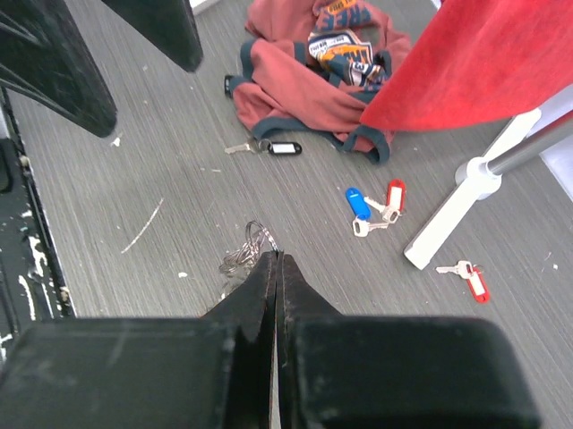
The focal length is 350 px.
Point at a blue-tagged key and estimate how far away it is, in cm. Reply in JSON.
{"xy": [354, 197], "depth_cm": 46.9}
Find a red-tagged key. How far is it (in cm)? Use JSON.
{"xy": [397, 188], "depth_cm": 48.2}
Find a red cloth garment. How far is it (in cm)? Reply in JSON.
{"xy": [488, 60], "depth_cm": 30.7}
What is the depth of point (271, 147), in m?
0.47
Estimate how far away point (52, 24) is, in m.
0.11
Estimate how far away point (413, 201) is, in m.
0.49
